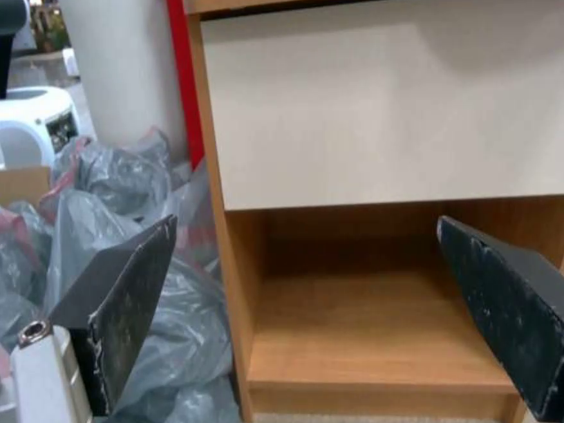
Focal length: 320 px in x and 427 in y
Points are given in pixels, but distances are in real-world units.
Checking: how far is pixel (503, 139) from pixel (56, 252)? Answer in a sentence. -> A string stretched from pixel (503, 139) to pixel (56, 252) would measure 54.3 cm.
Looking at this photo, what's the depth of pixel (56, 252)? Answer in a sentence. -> From where the picture was taken, pixel (56, 252) is about 42.4 cm away.
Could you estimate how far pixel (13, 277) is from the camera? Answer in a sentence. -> Along the camera's viewing axis, pixel (13, 277) is 54.7 cm out.
